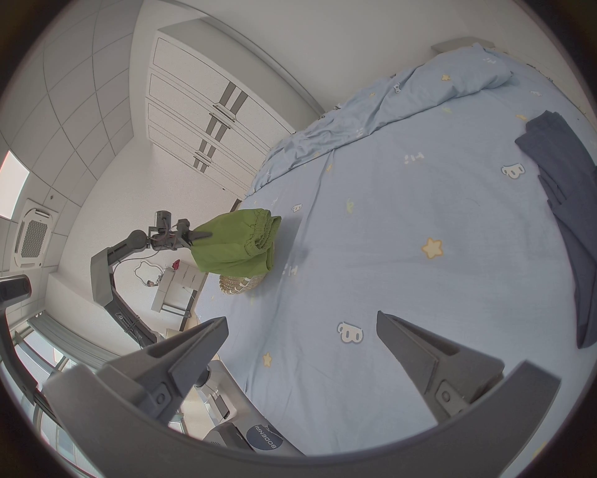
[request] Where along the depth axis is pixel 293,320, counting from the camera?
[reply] 35 centimetres
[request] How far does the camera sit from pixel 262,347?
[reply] 37 centimetres
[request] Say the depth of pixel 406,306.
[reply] 21 centimetres
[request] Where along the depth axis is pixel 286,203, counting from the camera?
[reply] 67 centimetres
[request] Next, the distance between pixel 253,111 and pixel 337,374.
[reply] 155 centimetres
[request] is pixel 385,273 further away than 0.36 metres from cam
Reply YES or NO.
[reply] NO
